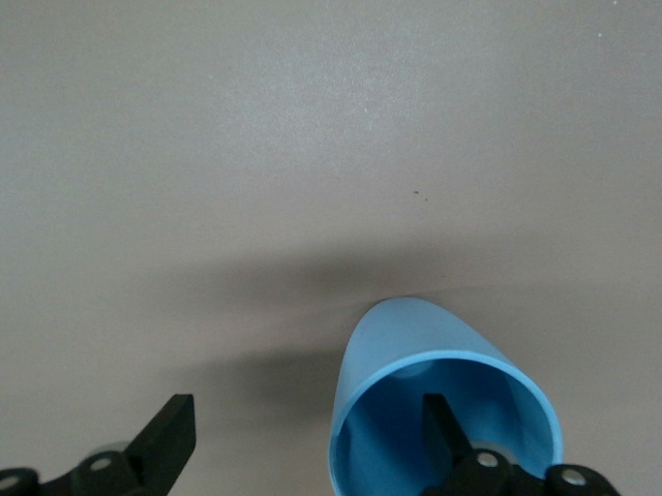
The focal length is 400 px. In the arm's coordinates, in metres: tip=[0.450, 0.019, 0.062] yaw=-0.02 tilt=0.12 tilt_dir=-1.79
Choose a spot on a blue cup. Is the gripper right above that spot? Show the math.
Blue cup: pixel (410, 350)
Spot straight below the gripper: (317, 343)
Offset right in the picture ≈ 0.037 m
Offset up in the picture ≈ 0.032 m
Picture right, in the arm's axes = (cos(yaw), sin(yaw)) = (cos(-0.02), sin(-0.02)) = (1.000, -0.020)
Picture up, in the arm's axes = (-sin(yaw), cos(yaw)) = (0.020, 1.000)
Move = offset right × picture right + offset up × picture up = 0.037 × (1.000, -0.020) + 0.032 × (0.020, 1.000) = (0.038, 0.031) m
Goal = tip + move = (0.450, 0.019) + (0.038, 0.031) = (0.488, 0.050) m
Length of the move = √(0.038² + 0.031²) = 0.049 m
Lined up (within 0.02 m)? 0.049 ≥ 0.02, so no
